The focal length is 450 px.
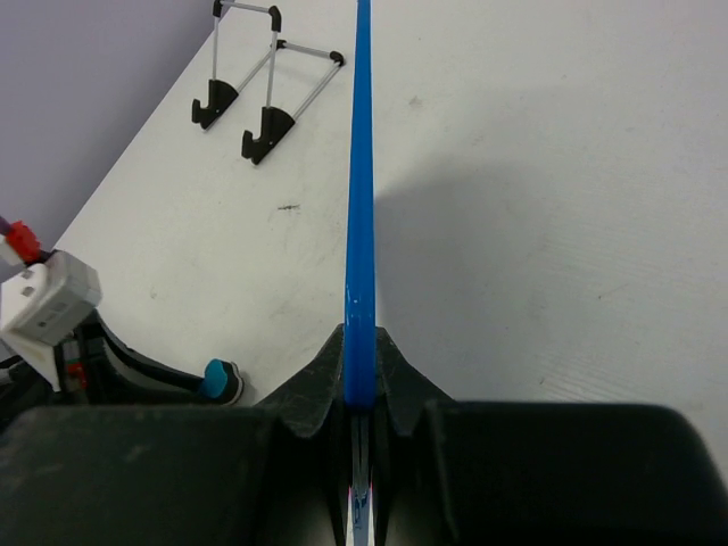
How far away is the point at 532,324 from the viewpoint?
306mm

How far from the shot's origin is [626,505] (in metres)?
0.029

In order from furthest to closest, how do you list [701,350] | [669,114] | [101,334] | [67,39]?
[67,39], [669,114], [101,334], [701,350]

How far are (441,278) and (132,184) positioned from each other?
51.5 centimetres

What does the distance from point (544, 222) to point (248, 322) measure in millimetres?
273

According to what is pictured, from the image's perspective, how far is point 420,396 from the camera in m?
0.086

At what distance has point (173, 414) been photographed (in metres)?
0.034

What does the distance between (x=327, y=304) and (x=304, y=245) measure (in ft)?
0.246

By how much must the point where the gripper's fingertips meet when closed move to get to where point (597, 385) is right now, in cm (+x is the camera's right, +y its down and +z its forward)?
(14.7, 5.1, 12.2)

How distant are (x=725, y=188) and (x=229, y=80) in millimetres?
620

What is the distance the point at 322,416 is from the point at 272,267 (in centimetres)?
38.0

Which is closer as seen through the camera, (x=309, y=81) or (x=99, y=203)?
(x=309, y=81)

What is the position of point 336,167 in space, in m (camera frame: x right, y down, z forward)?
(-0.027, -0.109, 0.469)

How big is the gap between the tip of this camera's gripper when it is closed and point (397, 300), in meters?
0.215

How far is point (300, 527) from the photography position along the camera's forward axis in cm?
5.7

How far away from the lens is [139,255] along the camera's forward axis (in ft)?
1.834

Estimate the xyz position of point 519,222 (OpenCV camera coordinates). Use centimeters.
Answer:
(12.2, -3.8, 34.6)

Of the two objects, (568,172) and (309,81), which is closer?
(568,172)

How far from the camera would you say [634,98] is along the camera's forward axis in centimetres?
35.0

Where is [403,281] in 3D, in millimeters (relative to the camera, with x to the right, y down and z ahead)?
(34, 8, 368)

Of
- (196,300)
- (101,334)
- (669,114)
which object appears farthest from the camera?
(196,300)

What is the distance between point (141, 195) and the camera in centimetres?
62.6

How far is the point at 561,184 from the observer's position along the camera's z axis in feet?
1.130

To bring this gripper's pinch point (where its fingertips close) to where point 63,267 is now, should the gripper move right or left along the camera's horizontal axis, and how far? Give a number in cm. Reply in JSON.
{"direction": "left", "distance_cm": 16.5}

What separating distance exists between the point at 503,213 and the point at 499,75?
15.9 centimetres

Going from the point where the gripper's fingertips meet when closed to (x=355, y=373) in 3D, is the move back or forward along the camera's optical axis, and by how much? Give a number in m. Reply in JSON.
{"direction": "back", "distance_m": 0.058}

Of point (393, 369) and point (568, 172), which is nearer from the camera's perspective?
point (393, 369)
